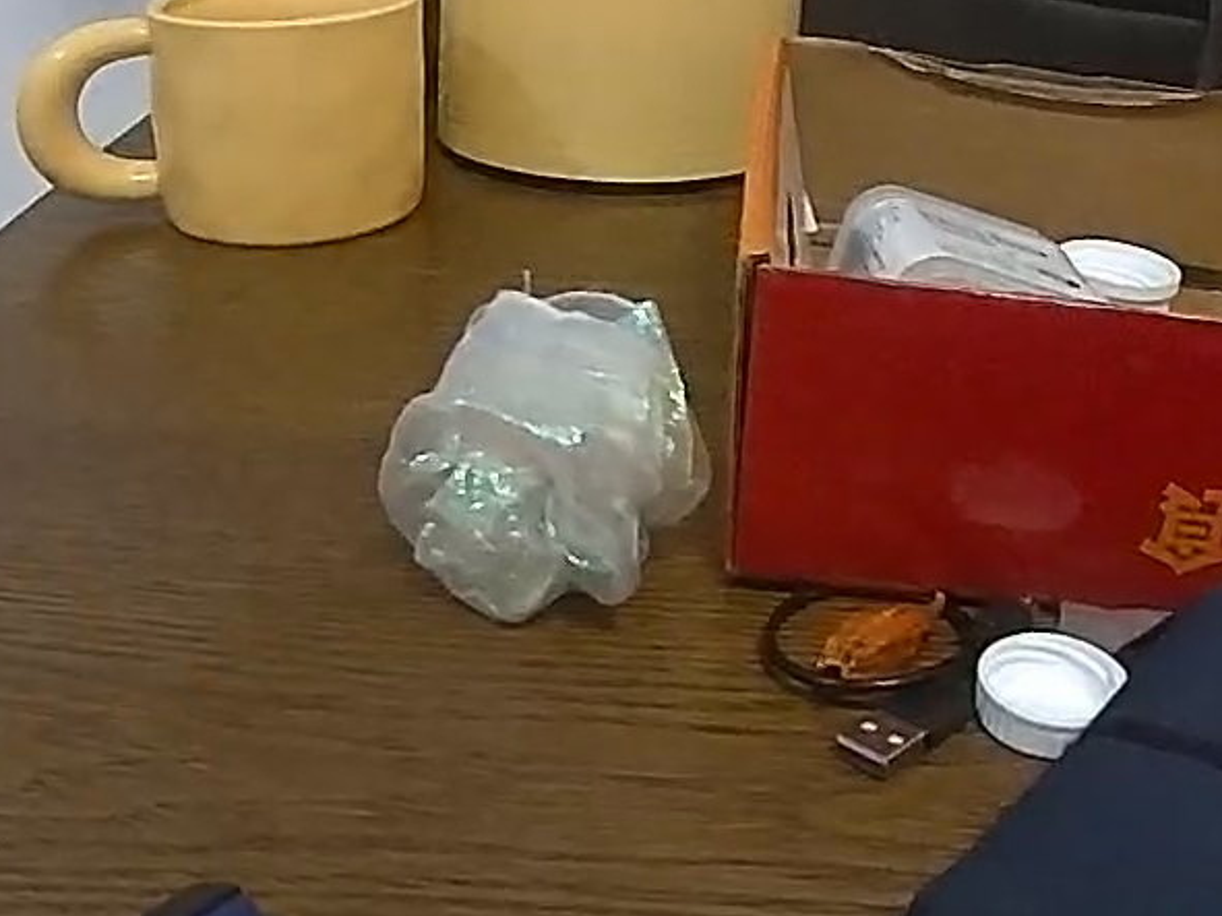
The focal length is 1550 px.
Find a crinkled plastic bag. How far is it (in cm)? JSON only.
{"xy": [557, 445], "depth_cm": 28.4}
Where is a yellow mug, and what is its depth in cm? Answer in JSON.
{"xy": [280, 81], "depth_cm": 46.6}
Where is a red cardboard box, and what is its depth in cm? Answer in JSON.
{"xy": [981, 445], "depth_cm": 30.7}
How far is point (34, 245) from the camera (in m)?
0.484
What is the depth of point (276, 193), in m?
0.484
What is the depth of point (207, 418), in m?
0.386
